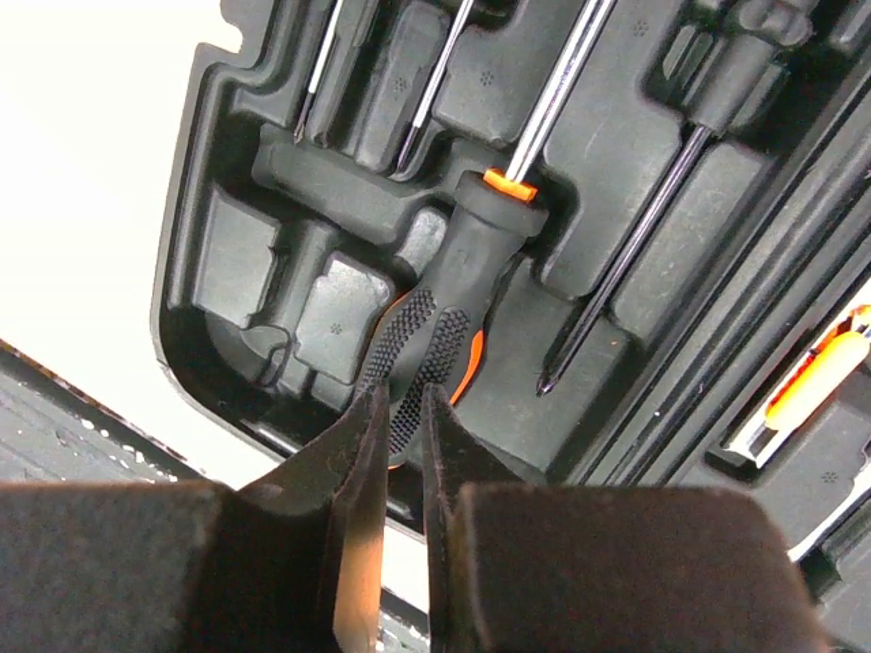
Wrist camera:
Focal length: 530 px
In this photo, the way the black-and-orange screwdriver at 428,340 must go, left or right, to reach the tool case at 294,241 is left.
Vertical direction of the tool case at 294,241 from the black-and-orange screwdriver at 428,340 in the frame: up
